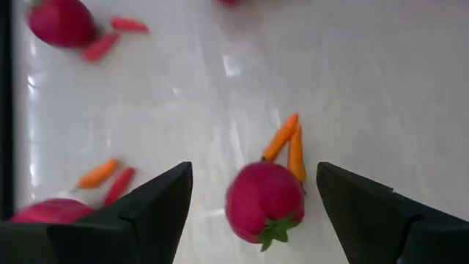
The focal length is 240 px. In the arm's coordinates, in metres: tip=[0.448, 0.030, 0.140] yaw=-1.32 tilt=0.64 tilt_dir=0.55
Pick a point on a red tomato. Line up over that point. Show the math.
Red tomato: at (264, 202)
Where the gripper would land: (271, 183)
Offset right in the picture ≈ -0.005 m
Offset up in the picture ≈ -0.014 m
Picture right, in the arm's axes = (cos(yaw), sin(yaw)) = (cos(-1.32), sin(-1.32)) = (0.248, -0.969)
Picture up, in the arm's axes = (-sin(yaw), cos(yaw)) = (0.969, 0.248)
Move = offset right × picture right + offset up × picture up = -0.005 × (0.248, -0.969) + (-0.014) × (0.969, 0.248) = (-0.015, 0.001) m
New position = tip + move = (0.448, 0.030) + (-0.015, 0.001) = (0.433, 0.031) m
Distance to move = √((-0.015)² + 0.001²) = 0.015 m
Lined up before moving (within 0.02 m)? 0.015 < 0.02, so yes
